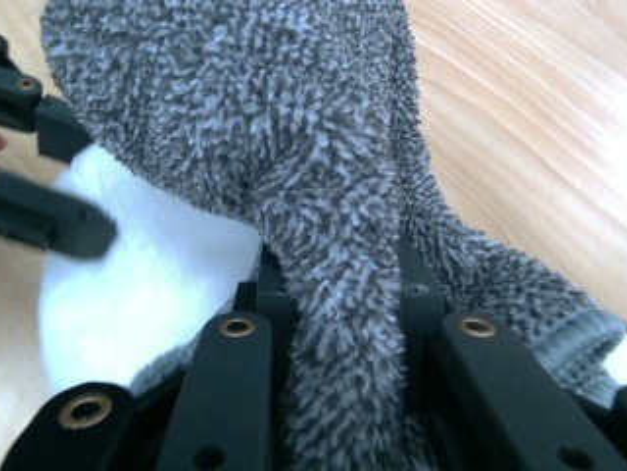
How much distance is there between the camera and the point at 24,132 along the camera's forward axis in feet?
0.51

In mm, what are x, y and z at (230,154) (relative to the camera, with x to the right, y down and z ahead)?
(-16, -15, 80)

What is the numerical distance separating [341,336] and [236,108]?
45 mm

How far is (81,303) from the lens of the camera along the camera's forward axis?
111 mm

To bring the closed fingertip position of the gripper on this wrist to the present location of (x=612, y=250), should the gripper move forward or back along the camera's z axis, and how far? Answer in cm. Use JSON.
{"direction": "forward", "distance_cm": 10.2}

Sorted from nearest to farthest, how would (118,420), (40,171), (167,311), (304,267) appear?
1. (118,420)
2. (304,267)
3. (167,311)
4. (40,171)

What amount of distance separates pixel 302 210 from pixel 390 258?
1.8 centimetres

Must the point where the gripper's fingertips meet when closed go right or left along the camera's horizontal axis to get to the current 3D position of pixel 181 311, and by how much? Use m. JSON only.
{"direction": "left", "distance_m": 0.035}

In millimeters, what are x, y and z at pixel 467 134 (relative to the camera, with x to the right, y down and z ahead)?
(86, -56, 241)

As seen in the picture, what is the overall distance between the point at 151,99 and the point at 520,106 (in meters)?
0.23

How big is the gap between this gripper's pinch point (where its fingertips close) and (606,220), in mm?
180

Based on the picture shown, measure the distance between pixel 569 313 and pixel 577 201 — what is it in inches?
6.56

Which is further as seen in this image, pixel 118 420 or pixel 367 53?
pixel 367 53

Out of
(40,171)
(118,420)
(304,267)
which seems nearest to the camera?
(118,420)

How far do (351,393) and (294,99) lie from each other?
0.05m

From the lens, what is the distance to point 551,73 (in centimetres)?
25.3

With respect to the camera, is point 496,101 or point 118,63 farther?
point 496,101

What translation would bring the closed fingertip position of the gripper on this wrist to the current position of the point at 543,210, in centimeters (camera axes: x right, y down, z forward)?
(11.4, -2.1, 11.1)

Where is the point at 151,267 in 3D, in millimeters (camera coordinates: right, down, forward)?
(-41, 8, 106)

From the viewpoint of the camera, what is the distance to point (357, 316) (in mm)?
72

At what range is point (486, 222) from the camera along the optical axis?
22.2 cm

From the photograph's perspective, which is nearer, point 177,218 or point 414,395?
point 414,395

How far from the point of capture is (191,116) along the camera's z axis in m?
0.08

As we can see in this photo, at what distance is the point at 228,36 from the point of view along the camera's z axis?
0.08m

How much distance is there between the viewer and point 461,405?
6.3 cm

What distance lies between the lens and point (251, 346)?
0.222 ft
